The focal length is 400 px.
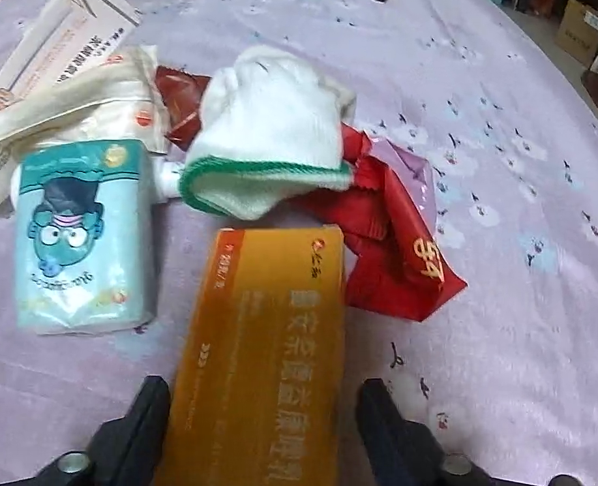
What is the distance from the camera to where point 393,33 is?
33.1cm

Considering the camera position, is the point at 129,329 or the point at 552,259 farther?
the point at 552,259

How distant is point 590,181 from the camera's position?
0.713 feet

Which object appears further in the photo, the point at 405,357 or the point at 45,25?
the point at 45,25

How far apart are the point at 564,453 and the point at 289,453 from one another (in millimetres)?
112

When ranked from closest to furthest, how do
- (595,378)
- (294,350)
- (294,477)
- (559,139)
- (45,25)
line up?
(294,477), (294,350), (595,378), (45,25), (559,139)

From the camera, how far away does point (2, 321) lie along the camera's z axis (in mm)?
139

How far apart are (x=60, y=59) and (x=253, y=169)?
16.0 centimetres

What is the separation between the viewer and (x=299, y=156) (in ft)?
0.411

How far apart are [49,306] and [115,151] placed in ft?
0.215

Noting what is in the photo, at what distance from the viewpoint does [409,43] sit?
31.9 cm

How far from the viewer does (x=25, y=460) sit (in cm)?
10.4

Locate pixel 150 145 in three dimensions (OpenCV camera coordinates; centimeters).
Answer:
(-7.5, -5.2, 19.2)

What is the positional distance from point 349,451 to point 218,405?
4.9cm

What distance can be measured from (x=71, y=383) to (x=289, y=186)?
10.8cm

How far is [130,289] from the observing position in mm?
133

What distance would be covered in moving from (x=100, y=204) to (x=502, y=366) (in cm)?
16.8

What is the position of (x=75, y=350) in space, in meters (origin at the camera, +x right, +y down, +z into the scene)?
(-0.087, 0.041, 0.135)

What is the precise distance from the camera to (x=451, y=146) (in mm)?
222

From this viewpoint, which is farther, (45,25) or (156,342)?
(45,25)

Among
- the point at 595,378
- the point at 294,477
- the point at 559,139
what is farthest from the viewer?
the point at 559,139

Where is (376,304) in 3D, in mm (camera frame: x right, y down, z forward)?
(29, 23, 146)

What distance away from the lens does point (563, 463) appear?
0.366 ft
